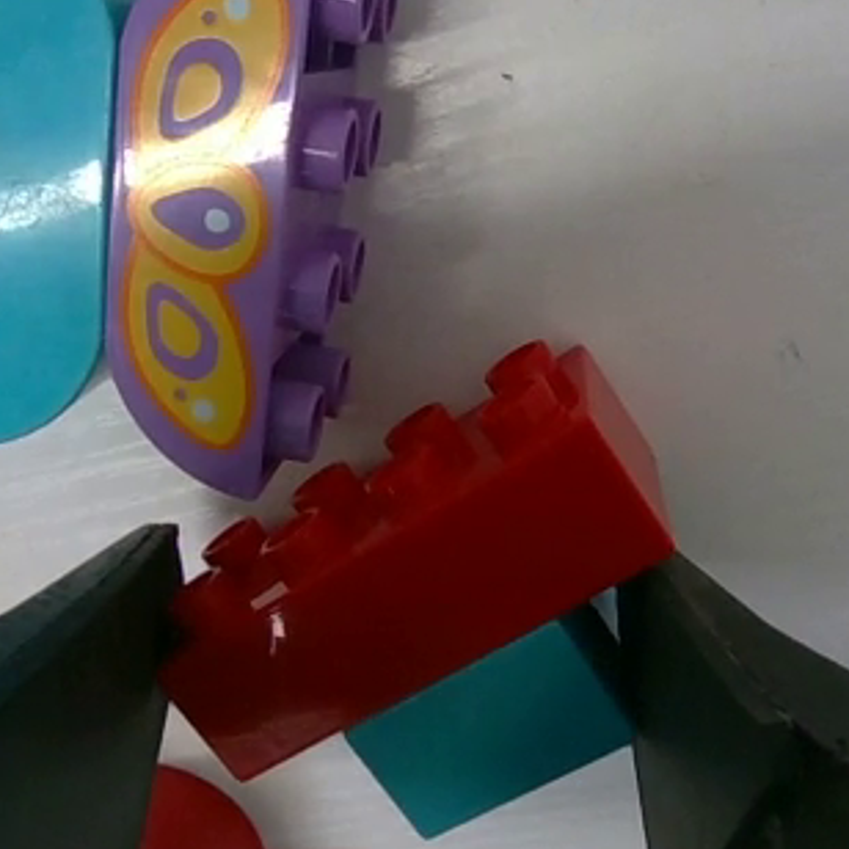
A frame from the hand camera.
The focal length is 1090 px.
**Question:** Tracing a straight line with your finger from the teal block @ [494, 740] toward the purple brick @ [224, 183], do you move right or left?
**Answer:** left

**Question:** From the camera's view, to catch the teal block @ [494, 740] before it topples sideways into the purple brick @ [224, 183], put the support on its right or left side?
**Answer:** left

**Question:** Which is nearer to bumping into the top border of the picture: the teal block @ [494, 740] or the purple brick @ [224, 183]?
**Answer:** the purple brick

